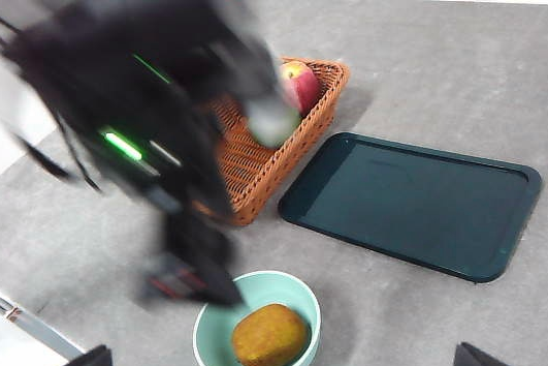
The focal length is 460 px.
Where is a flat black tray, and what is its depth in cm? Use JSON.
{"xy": [414, 201], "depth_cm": 53.3}
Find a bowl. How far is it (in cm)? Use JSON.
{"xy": [215, 351], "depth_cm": 44.2}
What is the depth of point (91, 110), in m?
0.245
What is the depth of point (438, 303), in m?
0.452
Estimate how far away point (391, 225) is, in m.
0.519
